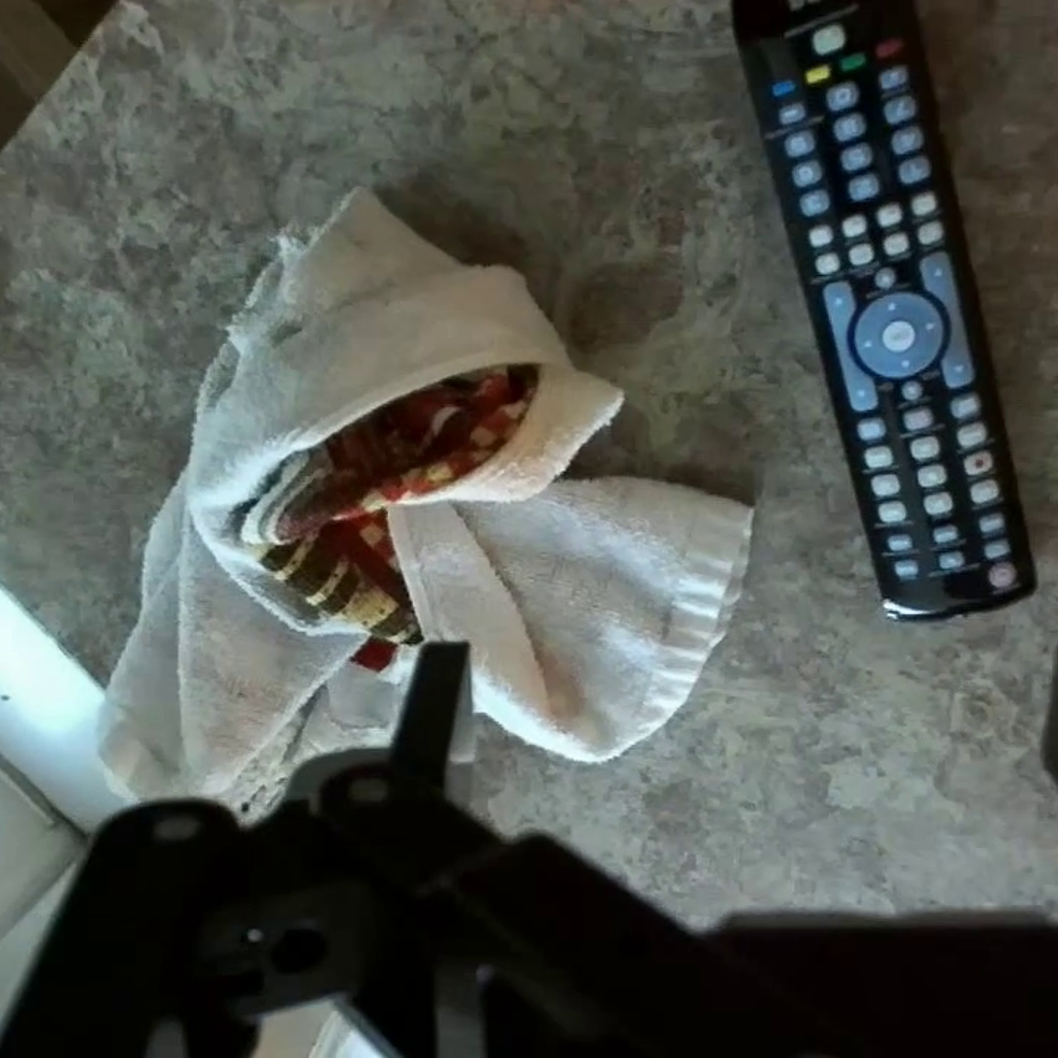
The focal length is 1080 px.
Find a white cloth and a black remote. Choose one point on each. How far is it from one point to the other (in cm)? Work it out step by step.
White cloth: at (575, 575), depth: about 37.5 cm
Black remote: at (829, 49), depth: about 27.9 cm
Offset across the image: about 15.4 cm
Depth offset = 37.5 - 27.9 = 9.6 cm
Distance = sqrt(offset across the image^2 + depth offset^2) = sqrt(15.4^2 + 9.6^2) = 18.1 cm
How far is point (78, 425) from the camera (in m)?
0.422
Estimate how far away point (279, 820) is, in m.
0.117
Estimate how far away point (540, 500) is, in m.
0.362
